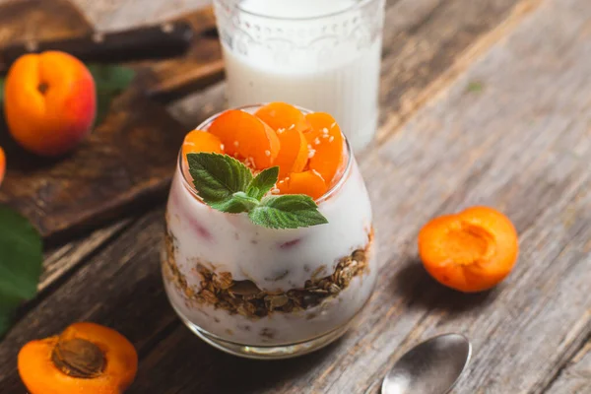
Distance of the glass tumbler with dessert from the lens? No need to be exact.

18 inches

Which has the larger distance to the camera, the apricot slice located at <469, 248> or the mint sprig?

The apricot slice

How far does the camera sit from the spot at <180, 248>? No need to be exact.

20 inches

